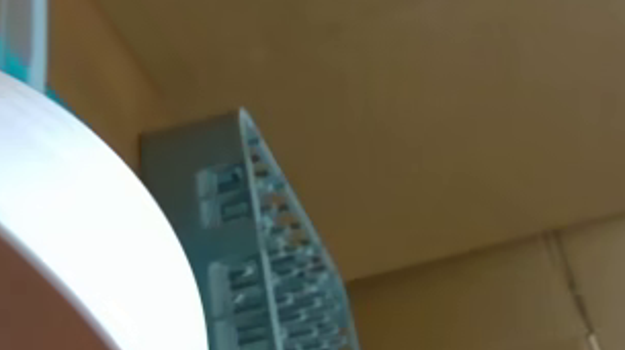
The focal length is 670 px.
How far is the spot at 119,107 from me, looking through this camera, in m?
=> 0.606 m
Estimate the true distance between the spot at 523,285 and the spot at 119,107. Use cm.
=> 86.3 cm
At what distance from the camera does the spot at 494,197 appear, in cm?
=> 110.1 cm
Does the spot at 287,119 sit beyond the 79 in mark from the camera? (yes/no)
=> no
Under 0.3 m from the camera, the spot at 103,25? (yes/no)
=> no
